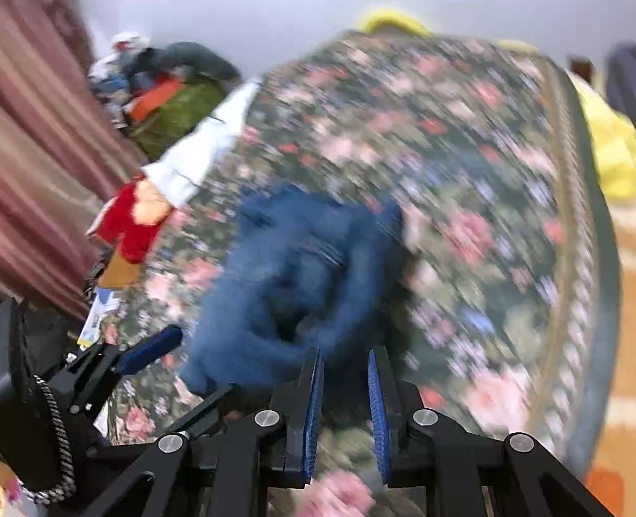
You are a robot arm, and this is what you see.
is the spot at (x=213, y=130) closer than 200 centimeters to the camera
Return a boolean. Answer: true
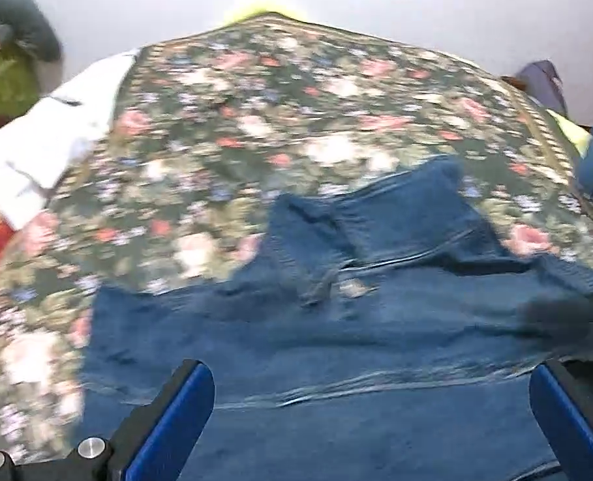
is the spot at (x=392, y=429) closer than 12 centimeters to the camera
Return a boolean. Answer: false
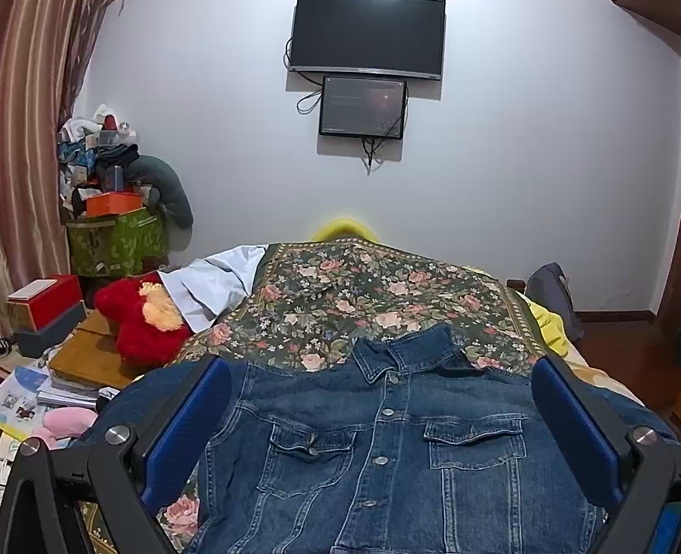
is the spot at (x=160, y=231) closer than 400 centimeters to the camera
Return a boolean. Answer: true
